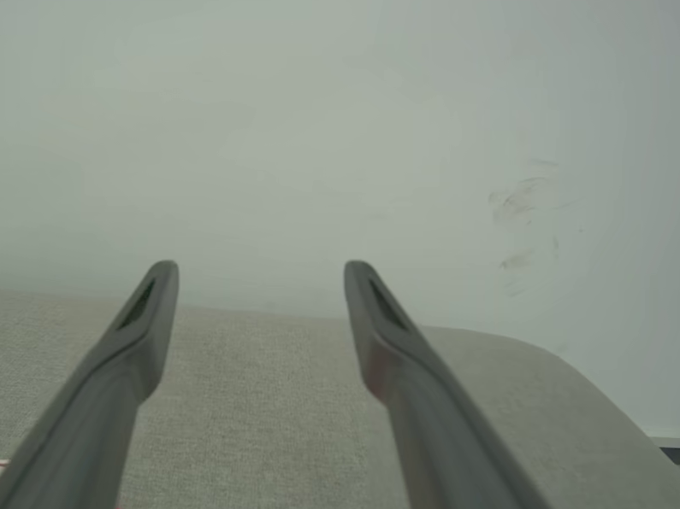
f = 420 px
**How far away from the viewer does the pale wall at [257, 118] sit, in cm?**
Roughly 55.1 cm.

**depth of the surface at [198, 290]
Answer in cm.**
Its depth is about 63.0 cm.

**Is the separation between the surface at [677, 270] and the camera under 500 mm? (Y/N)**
N

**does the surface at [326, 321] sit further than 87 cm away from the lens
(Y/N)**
N

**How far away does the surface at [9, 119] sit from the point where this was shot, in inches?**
I'd say 19.8 in.

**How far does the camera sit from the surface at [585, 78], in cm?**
It's about 59.0 cm away.

